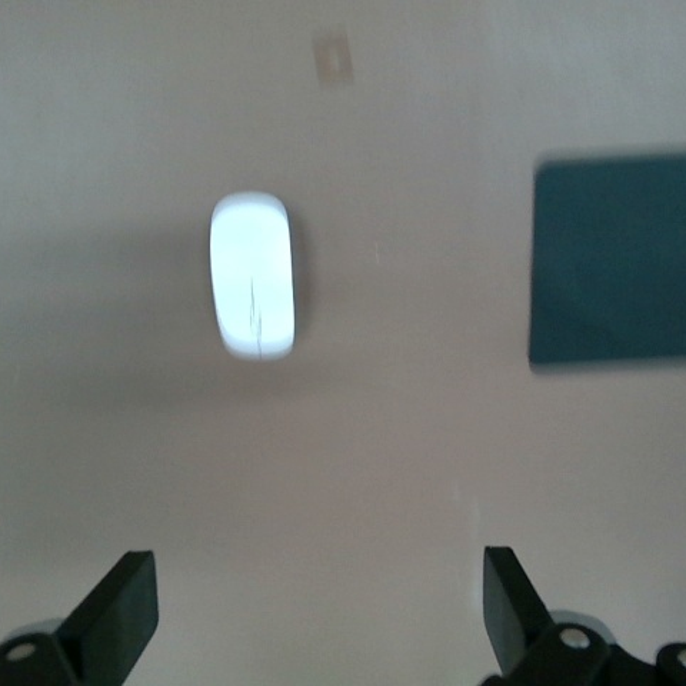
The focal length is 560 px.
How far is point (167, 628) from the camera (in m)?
0.53
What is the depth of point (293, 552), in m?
0.50
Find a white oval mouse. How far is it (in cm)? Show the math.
Location: (249, 225)
Edge pixels: (247, 192), (256, 357)
Apparent size = √((256 − 247)² + (357 − 192)²) = 165 px
True size ≈ 12.3 cm
Depth = focal length × true size ÷ apparent size = 560 × 12.3 ÷ 165 = 41.7 cm
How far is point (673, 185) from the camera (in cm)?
38.3
